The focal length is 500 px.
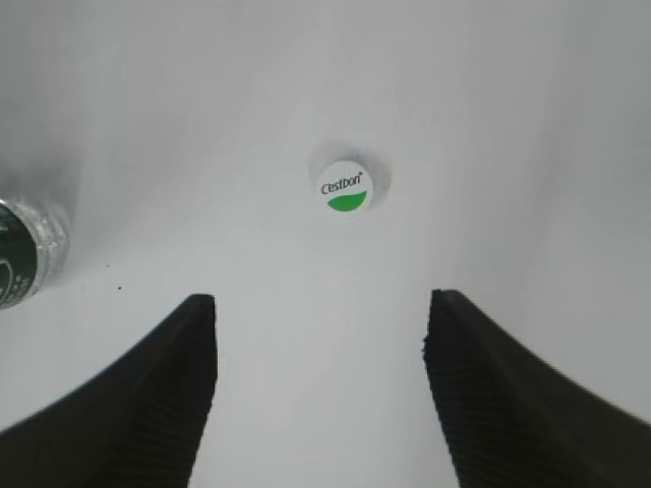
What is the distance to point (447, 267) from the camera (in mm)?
305

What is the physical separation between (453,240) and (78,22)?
25.9 cm

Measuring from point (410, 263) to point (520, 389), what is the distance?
9.02 inches

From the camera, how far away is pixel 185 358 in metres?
0.096

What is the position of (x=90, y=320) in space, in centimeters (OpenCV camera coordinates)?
(-14.9, 6.0, 31.5)

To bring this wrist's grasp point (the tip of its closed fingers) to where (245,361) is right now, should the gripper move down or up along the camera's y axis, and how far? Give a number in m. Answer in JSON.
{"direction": "down", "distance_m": 0.060}

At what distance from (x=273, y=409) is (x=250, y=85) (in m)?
0.200

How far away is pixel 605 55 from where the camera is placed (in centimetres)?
29.4

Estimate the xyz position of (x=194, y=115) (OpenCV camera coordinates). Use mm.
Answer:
(-80, -66, 302)

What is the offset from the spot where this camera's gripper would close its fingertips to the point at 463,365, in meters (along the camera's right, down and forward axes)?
(0.027, 0.001, -0.026)

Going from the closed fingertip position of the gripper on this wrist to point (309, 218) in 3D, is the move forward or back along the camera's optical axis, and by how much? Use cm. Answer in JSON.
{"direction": "forward", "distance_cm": 18.4}

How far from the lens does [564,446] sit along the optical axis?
63mm

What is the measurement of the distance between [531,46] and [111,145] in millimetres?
257

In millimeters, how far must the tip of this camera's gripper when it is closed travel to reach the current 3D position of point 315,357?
200

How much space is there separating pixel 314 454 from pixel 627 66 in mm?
301

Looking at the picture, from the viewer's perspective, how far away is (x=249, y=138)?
302mm

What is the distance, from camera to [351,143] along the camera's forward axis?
0.301 meters

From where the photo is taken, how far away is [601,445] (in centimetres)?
6.3

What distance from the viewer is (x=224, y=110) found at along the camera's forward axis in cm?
30.1

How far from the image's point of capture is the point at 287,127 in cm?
30.1

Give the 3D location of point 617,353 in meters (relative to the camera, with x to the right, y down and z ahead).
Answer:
(0.175, 0.078, 0.305)

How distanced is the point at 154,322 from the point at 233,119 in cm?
13.6
